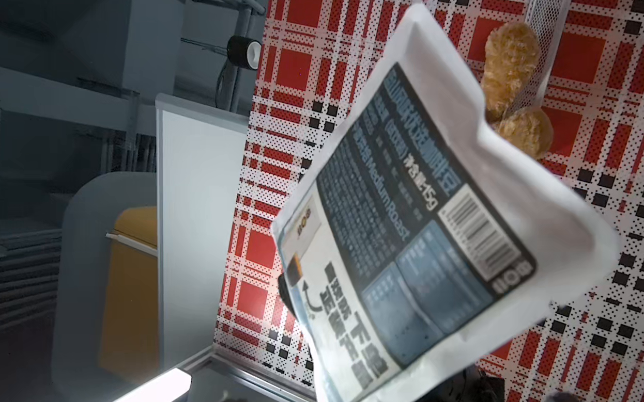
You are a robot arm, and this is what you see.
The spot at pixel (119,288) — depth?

about 177.5 centimeters

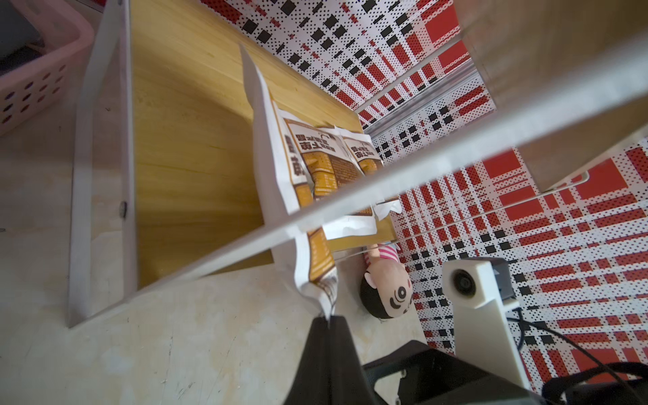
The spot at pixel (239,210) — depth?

about 14.2 centimeters

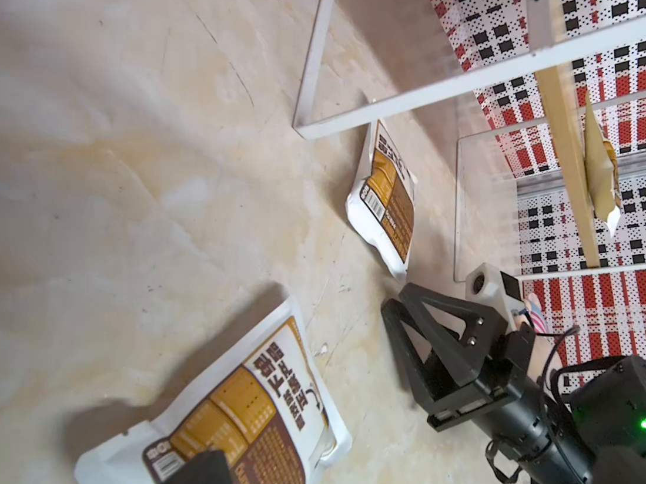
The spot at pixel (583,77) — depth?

about 62.1 centimeters

